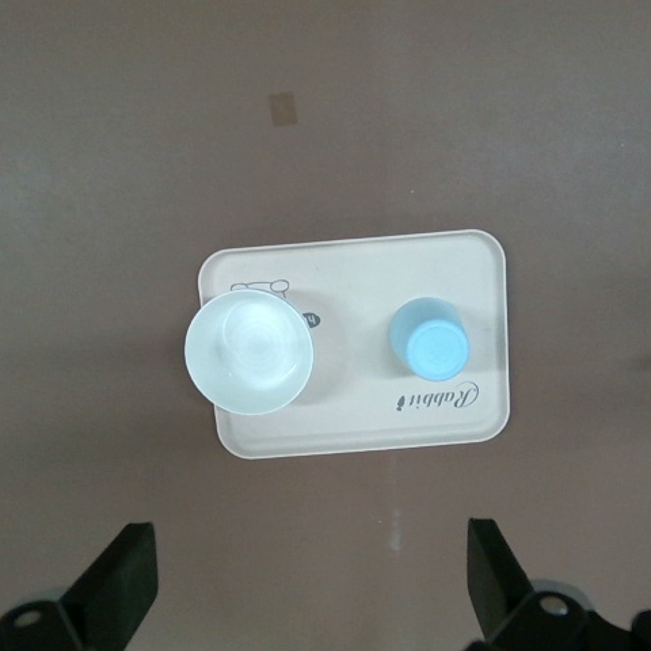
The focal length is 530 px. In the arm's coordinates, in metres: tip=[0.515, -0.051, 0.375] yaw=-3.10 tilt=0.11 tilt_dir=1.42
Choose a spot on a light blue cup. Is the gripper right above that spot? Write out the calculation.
Light blue cup: at (426, 331)
Where the gripper would land: (344, 320)
Error right in the picture ≈ 0.072 m
Error up in the picture ≈ 0.003 m
Picture right, in the arm's axes = (cos(yaw), sin(yaw)) = (cos(-3.10), sin(-3.10)) = (-0.999, -0.042)
Picture up, in the arm's axes = (-sin(yaw), cos(yaw)) = (0.042, -0.999)
Move = error right * picture right + error up * picture up = 0.072 * (-0.999, -0.042) + 0.003 * (0.042, -0.999) = (-0.072, -0.006) m
New position = tip + move = (0.515, -0.051) + (-0.072, -0.006) = (0.443, -0.057) m
Length of the move = sqrt((-0.072)^2 + (-0.006)^2) = 0.072 m
Lined up (within 0.02 m)? 0.072 >= 0.02, so no
